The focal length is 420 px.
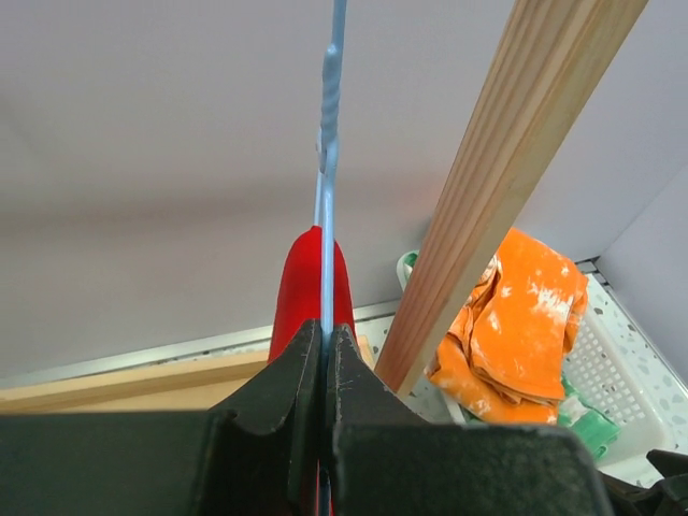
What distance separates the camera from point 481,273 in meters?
0.245

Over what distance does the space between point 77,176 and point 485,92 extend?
1.193 ft

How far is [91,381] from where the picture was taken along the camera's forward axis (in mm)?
511

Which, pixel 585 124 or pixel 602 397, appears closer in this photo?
pixel 585 124

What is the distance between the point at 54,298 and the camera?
0.485 metres

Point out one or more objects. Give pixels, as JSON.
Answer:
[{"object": "blue hanger", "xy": [328, 161]}]

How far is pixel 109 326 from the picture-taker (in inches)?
21.73

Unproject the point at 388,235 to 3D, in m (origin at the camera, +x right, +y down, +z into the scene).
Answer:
(0.052, -0.035, 0.582)

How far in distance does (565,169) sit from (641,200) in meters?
0.240

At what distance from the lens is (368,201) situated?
0.517 metres

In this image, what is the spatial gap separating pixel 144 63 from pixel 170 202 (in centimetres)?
14.5

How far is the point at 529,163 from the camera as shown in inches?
7.19

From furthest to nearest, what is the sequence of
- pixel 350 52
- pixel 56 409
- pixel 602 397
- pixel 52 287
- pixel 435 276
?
1. pixel 602 397
2. pixel 56 409
3. pixel 52 287
4. pixel 350 52
5. pixel 435 276

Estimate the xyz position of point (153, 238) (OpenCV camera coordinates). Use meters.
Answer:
(-0.219, -0.026, 0.462)

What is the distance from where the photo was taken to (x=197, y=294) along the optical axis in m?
0.556

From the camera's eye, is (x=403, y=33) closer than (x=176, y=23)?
No

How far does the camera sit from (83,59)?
1.019ft

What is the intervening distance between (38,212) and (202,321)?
0.264 metres
